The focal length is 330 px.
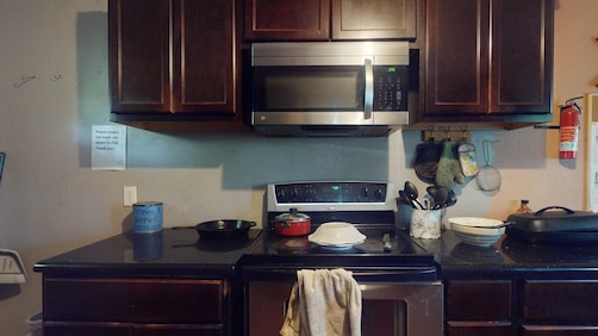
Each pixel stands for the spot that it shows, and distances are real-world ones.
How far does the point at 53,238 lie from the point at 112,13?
133 cm

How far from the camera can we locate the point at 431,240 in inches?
61.6

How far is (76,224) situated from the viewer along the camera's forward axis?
1970 millimetres

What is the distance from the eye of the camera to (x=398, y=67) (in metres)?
1.46

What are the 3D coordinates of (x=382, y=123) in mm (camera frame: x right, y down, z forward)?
(383, -201, 1464)

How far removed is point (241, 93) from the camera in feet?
5.15

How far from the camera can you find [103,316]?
1233 mm

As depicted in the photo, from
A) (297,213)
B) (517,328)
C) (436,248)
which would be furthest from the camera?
(297,213)

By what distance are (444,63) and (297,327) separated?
51.6 inches

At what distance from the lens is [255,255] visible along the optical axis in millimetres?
1289

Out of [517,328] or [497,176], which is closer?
[517,328]

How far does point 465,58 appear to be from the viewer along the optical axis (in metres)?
1.50

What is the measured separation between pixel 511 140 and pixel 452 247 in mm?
859

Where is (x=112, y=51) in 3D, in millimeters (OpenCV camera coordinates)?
(-863, -538, 1566)

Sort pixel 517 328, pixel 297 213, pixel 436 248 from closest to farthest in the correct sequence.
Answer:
1. pixel 517 328
2. pixel 436 248
3. pixel 297 213

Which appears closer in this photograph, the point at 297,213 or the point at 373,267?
the point at 373,267

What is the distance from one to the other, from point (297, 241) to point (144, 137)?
113 cm

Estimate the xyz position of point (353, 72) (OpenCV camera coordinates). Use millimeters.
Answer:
(248, -432, 1475)

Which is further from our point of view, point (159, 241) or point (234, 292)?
point (159, 241)

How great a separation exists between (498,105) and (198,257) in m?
1.50

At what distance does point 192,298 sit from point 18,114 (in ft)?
5.42

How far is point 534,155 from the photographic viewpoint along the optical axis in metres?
1.85

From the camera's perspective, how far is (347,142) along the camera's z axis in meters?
1.91
